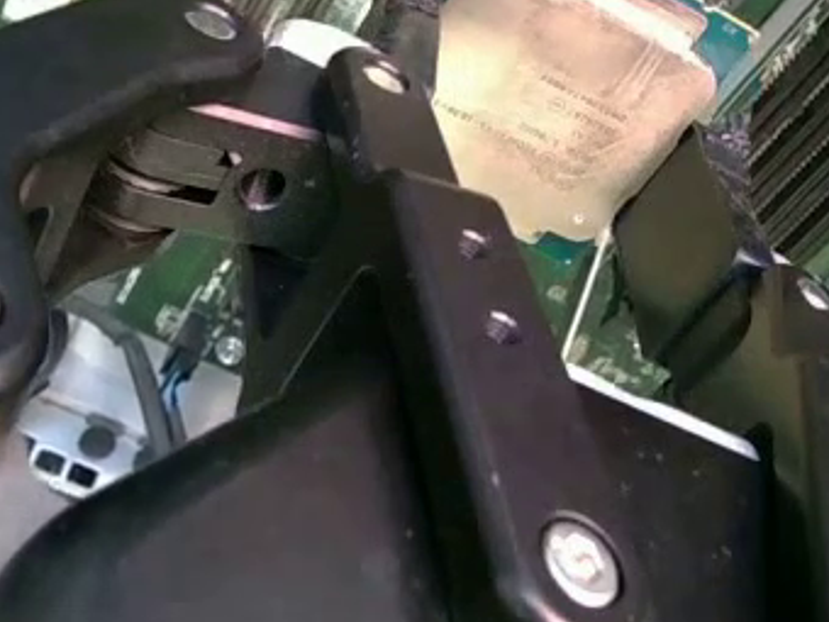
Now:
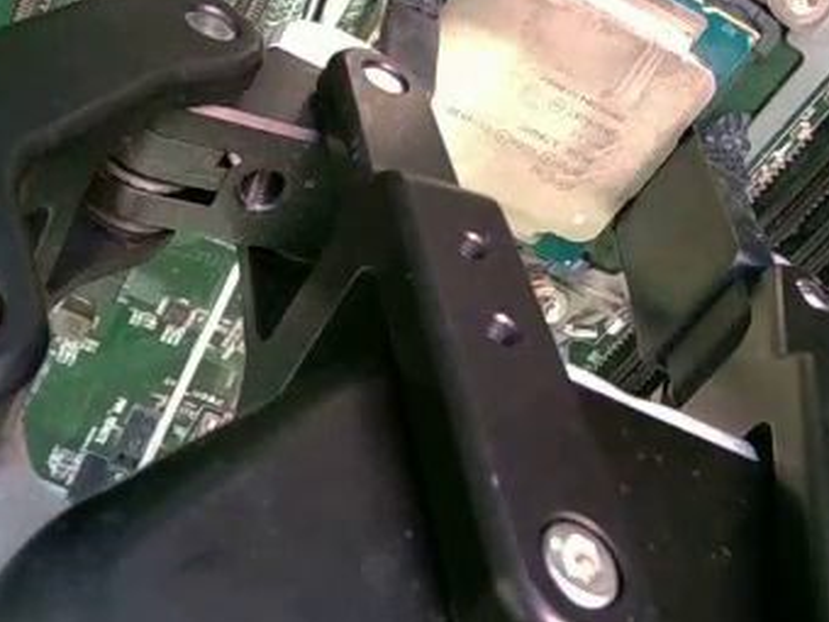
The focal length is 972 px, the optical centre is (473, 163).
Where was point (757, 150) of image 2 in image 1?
[770, 45]
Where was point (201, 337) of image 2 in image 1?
hidden
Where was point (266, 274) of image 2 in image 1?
on the gripper
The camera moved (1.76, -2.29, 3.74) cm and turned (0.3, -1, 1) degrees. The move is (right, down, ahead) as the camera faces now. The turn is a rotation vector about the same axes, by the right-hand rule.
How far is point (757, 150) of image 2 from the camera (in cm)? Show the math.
Match in image 1: (770, 45)
Lens distortion: small
Without the rotation = (770, 45) rotated by (-0.3, 1, -1) degrees = (786, 44)
Disparity in y = 44 − 150 = -106 px
Pixels from centre = 44 − 163 = -119 px
Depth = (focal length × move down − pixels from centre × move ahead) / disparity = (972 × (-2.29) − (-119) × 3.74) / (-106) = (-2225.88 − (-445.06)) / (-106) = -1780.82 / (-106) = 16.8 cm
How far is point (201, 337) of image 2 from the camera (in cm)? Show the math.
Match in image 1: hidden, so can't triangulate
Depth ≈ 19.0 cm
